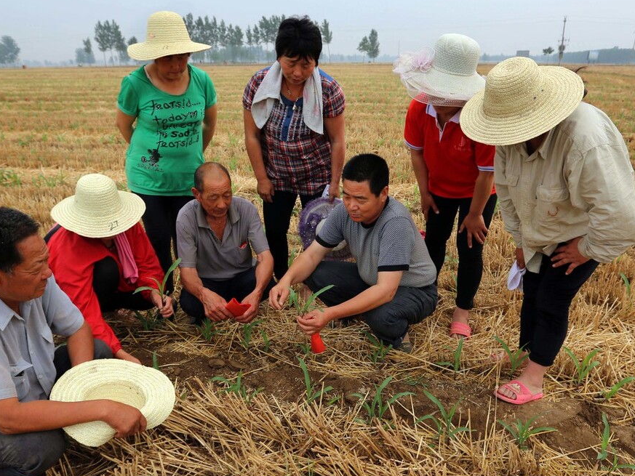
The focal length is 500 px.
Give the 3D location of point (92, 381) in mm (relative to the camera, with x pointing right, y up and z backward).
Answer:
(-1011, -645, -2178)

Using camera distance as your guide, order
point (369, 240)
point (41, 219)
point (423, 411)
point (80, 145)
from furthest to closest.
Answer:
1. point (80, 145)
2. point (41, 219)
3. point (369, 240)
4. point (423, 411)

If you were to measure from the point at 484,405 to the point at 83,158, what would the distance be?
789 cm

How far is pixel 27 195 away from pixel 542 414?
6.15 metres

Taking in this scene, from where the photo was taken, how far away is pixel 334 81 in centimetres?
343

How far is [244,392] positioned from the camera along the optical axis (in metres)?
2.60

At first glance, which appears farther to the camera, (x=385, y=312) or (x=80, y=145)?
(x=80, y=145)

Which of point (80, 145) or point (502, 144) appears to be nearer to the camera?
point (502, 144)

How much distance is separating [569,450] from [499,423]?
0.30m

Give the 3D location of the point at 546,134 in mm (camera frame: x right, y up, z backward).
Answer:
(978, 444, -2212)

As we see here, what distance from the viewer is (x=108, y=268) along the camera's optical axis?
3.03 meters

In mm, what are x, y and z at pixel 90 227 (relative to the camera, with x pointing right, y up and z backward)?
(-1277, 57, -2755)

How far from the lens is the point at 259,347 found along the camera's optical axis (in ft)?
10.2

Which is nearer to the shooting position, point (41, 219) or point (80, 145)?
point (41, 219)

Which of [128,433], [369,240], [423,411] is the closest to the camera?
[128,433]

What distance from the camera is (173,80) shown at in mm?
3284

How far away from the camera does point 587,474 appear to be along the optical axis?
7.01ft

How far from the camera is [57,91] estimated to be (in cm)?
2115

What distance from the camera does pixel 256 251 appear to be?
331 cm

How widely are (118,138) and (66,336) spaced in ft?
29.1

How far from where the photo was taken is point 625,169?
209 cm

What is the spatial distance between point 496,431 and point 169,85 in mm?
2815

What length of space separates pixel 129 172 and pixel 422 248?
2.04 m
